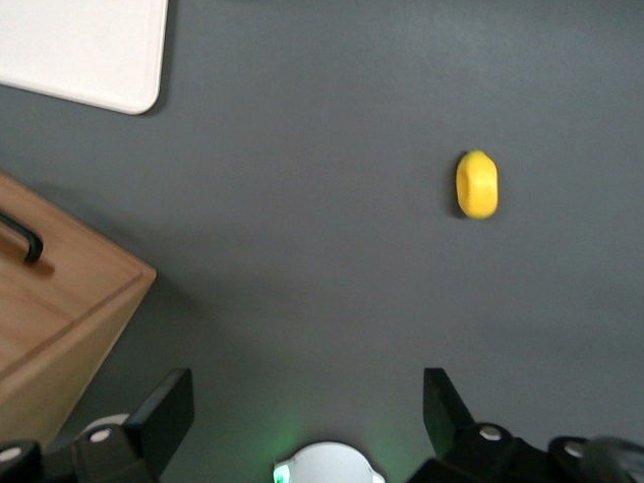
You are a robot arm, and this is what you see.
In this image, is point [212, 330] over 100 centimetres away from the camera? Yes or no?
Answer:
No
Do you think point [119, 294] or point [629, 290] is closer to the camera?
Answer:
Point [119, 294]
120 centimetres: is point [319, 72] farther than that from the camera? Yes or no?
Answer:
No
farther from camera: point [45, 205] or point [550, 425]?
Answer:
Point [550, 425]
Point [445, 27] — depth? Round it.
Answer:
46 centimetres
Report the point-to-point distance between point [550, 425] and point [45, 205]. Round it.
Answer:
82 centimetres
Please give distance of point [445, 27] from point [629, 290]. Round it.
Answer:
45 centimetres
